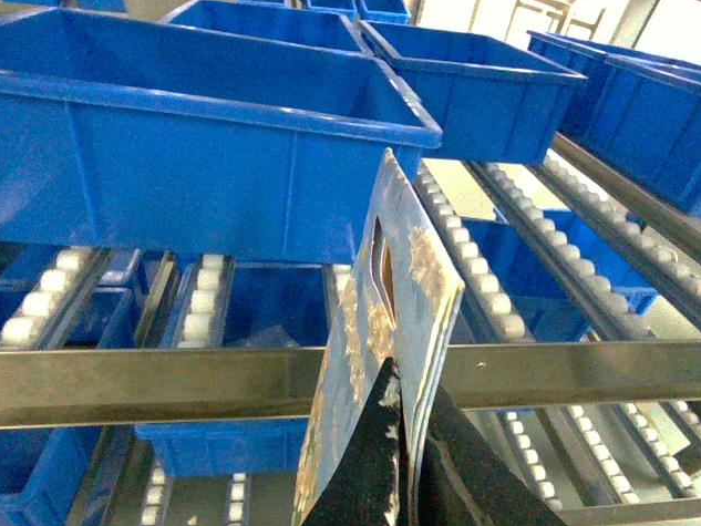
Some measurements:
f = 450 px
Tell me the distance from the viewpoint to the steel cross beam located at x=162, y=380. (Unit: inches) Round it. 15 in
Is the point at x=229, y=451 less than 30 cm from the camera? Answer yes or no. no
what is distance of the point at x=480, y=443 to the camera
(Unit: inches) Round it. 3 in
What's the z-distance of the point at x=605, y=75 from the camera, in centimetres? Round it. 91 cm
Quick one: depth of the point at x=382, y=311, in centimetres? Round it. 12 cm
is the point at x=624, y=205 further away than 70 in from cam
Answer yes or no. no
